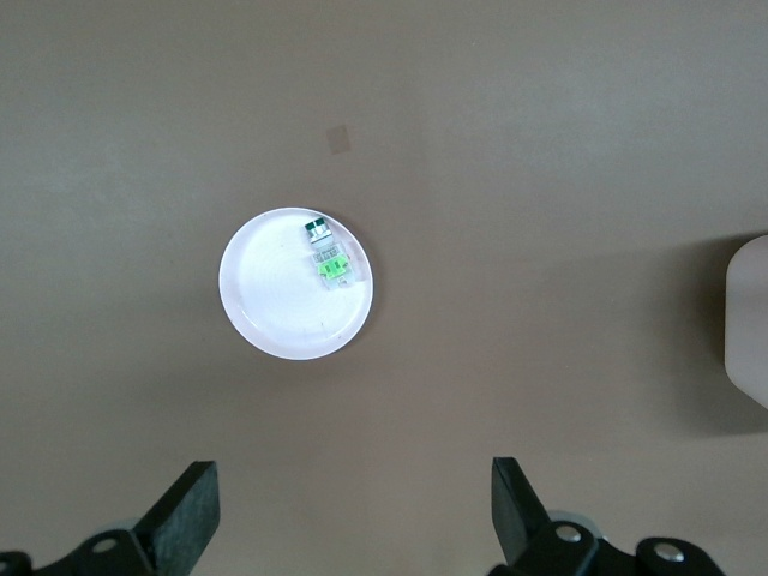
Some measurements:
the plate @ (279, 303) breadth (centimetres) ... 18.5
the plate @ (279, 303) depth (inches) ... 22.7
